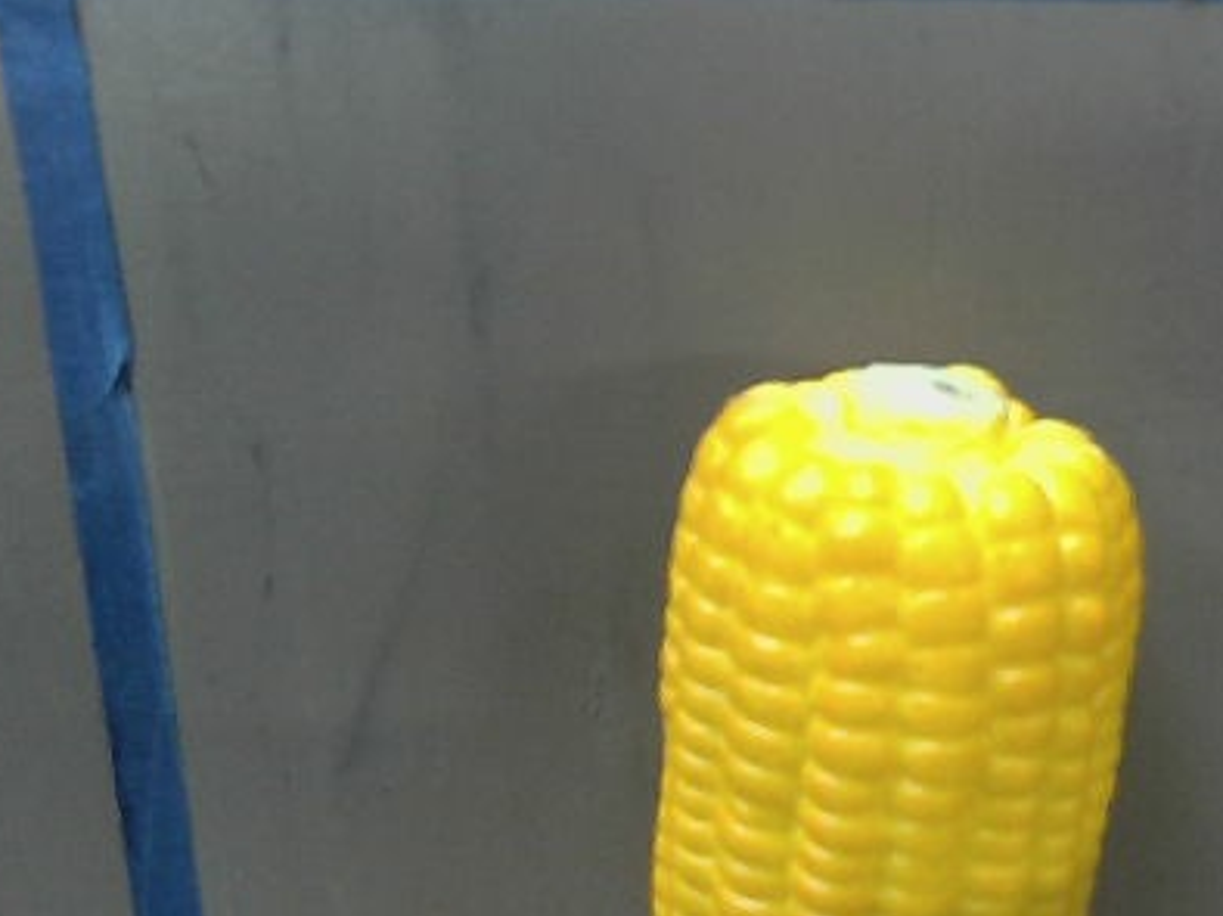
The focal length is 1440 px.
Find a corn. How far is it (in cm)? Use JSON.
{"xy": [904, 575], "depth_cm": 12.9}
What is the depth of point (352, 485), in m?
0.180
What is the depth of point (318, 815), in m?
0.195
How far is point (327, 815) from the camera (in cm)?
19.5
